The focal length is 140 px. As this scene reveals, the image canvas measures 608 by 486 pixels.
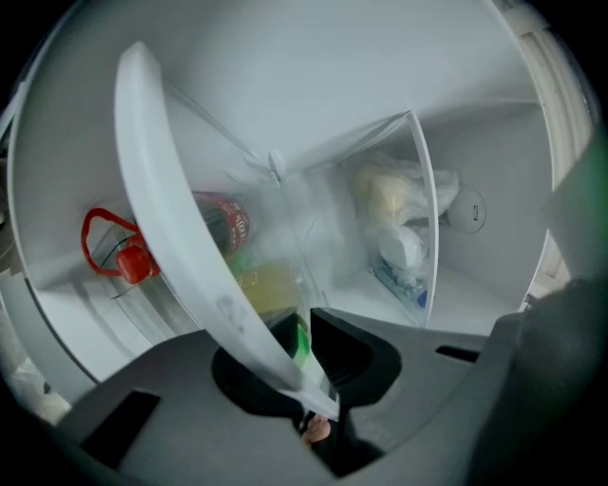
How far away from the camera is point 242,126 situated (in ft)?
0.327

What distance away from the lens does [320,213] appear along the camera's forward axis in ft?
1.395

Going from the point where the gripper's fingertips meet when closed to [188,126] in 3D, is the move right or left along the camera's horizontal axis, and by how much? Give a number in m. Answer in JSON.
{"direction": "left", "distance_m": 0.094}

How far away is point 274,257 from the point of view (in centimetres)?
44.2

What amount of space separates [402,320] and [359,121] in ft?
1.351

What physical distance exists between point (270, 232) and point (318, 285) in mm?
249

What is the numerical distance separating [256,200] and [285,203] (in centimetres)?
8.2

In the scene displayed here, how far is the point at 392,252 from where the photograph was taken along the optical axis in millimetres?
309

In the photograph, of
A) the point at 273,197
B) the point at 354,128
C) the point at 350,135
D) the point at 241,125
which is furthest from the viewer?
the point at 273,197

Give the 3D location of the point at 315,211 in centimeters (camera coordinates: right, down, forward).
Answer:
(3.7, -9.0, 42.1)

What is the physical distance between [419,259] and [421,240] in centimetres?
4.0

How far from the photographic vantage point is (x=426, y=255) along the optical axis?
245 mm

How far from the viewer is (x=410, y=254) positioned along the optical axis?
0.837ft

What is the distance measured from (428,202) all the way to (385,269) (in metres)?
0.277

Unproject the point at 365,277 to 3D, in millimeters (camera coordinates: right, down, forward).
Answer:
(219, 130, 477)

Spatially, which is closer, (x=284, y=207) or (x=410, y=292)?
(x=410, y=292)

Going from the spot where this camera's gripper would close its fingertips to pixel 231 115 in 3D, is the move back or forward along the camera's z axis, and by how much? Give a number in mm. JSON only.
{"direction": "back", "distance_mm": 29}

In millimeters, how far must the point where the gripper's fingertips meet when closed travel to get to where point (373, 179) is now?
296

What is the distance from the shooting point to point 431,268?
0.622ft

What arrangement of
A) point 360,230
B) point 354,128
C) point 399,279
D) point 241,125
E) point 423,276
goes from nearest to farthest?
point 241,125
point 354,128
point 423,276
point 399,279
point 360,230

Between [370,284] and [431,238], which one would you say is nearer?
[431,238]

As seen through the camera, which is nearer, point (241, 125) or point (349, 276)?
point (241, 125)

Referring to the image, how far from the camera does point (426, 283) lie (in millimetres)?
274

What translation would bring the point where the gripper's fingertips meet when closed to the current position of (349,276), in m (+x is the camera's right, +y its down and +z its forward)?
(0.159, 0.076, 0.390)

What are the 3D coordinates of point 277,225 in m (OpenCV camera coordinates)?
(-0.075, -0.046, 0.417)

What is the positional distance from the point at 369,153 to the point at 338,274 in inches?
15.51

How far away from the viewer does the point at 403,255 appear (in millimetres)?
271
